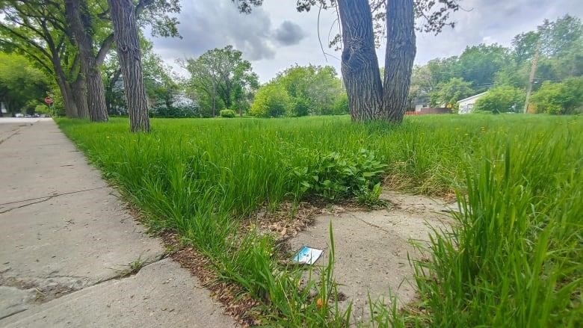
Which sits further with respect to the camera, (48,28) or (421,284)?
(48,28)

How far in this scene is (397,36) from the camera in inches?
156

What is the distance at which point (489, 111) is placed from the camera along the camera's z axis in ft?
58.2

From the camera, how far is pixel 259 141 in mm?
2398

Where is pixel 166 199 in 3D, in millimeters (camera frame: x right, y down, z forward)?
(-769, 220, 1448)

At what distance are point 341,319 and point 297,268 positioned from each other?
0.25 metres

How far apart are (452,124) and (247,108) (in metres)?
35.1

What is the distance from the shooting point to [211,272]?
3.18 feet

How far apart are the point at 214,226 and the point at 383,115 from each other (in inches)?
148

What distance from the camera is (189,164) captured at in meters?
1.84

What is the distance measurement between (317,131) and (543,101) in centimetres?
1930

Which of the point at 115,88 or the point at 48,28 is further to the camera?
the point at 115,88

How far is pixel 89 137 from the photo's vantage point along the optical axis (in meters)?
4.50

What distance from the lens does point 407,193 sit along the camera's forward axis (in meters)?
1.81

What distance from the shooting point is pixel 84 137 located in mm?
4699

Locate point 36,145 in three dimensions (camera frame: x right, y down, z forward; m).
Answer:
(-5.74, -0.42, 5.30)

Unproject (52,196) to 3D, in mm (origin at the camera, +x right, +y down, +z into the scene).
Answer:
(-1993, 274, 1968)

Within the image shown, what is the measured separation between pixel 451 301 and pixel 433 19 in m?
7.41

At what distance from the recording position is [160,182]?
5.56ft

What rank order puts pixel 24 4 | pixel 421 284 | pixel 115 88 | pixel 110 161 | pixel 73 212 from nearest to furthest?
pixel 421 284
pixel 73 212
pixel 110 161
pixel 24 4
pixel 115 88

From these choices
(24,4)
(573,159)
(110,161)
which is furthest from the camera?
(24,4)

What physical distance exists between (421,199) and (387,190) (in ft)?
0.84

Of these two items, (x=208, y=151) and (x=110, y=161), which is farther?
(x=110, y=161)
